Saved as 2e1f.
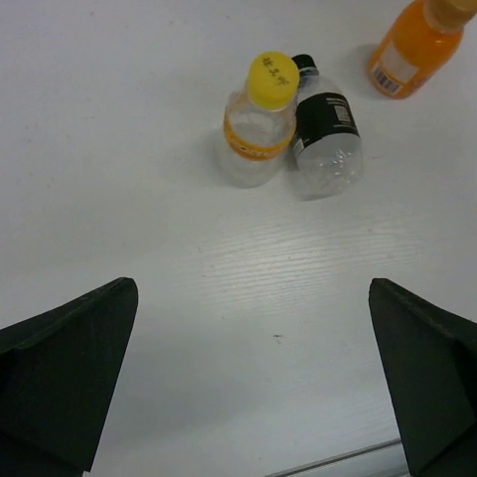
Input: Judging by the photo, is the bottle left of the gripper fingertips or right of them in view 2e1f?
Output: right
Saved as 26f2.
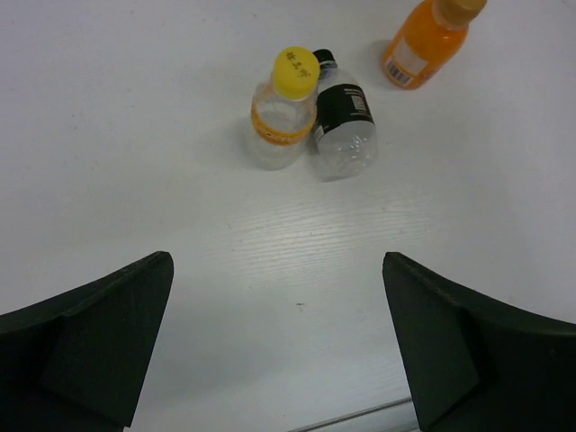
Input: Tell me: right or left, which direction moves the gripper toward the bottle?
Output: right
